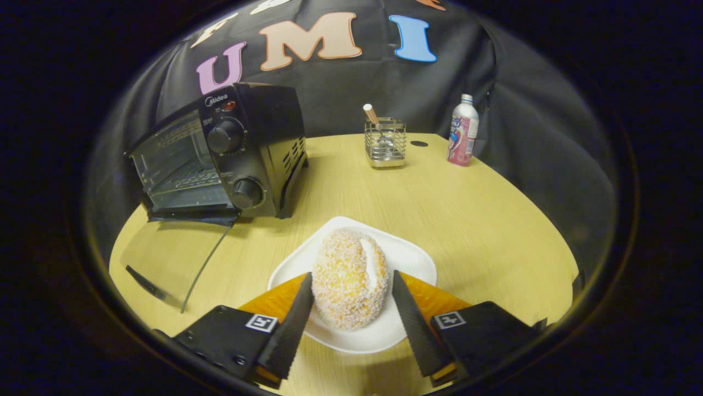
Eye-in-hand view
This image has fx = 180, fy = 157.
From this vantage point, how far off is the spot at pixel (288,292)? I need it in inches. 4.2 in.
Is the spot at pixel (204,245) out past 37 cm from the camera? Nope.
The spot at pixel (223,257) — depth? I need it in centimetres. 17.7 cm.
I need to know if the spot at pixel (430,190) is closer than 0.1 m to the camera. Nope.
